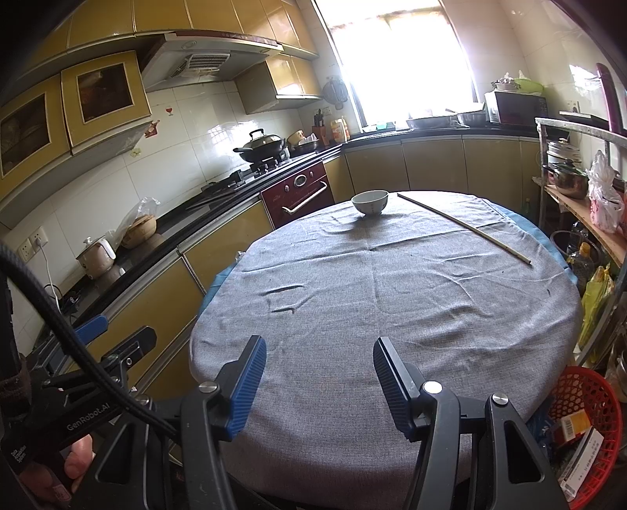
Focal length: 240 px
estimated depth of pixel <355, 233> ... 0.64 meters
more distant of pixel <431, 97> / pixel <287, 335> ... Pixel <431, 97>
far object pixel <227, 114> vs pixel <270, 469> ... Pixel <227, 114>
camera proximity pixel <230, 135> vs pixel <355, 187> ... Pixel <230, 135>
estimated 3D distance, pixel <287, 335> to pixel <431, 97> ... 2.25 meters
spatial distance pixel <355, 233> to pixel <230, 135> ... 1.35 meters
